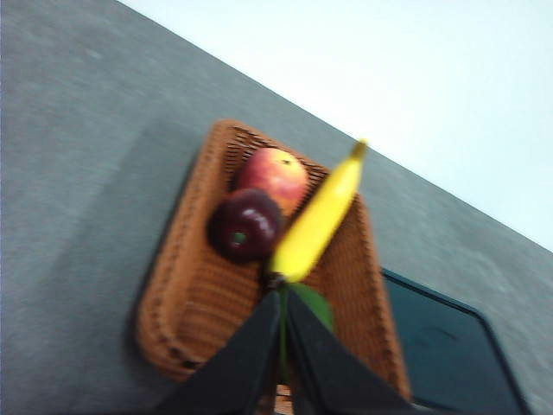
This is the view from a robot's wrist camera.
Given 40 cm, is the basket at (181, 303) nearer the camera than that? yep
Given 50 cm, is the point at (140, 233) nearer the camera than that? yep
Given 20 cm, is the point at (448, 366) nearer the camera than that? nope
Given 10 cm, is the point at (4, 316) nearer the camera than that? nope
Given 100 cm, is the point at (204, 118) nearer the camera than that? yep
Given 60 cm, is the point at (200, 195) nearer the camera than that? yep
